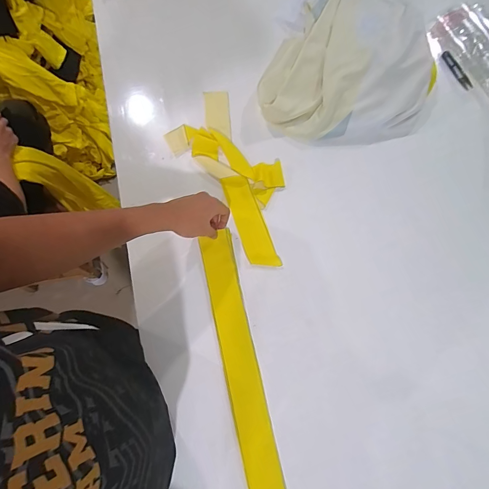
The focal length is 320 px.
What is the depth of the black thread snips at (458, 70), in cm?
79.4
